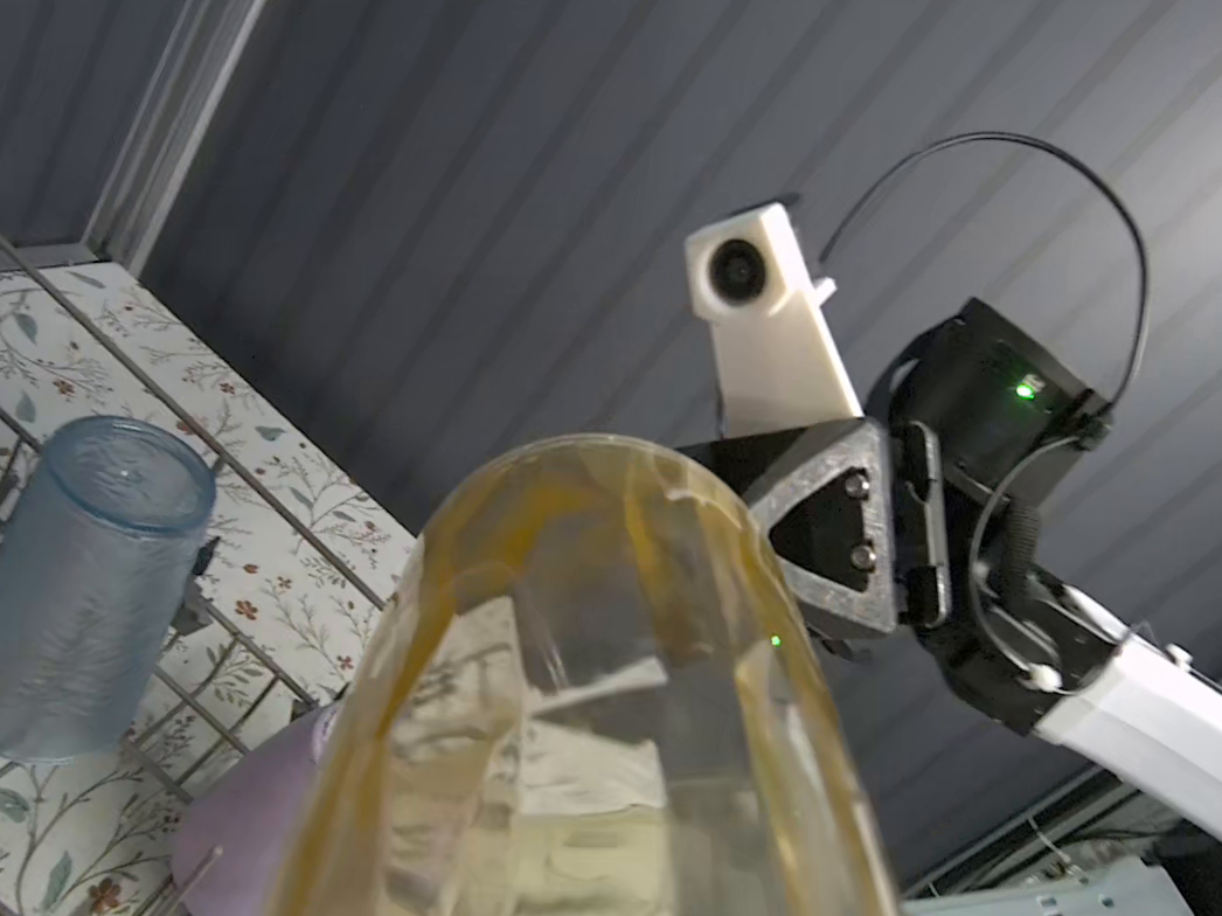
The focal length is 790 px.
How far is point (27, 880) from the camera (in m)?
0.370
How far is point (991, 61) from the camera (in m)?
0.569
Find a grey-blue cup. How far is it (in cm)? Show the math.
Position in the image: (77, 598)
Edges: (14, 759), (144, 423)
Apparent span = √((144 − 14)² + (759 − 423)²) = 360 px
Physical span ≈ 15.5 cm
Distance from the camera = focal length × physical span / apparent span = 790 × 15.5 / 360 = 34.0 cm
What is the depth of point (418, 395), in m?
0.759
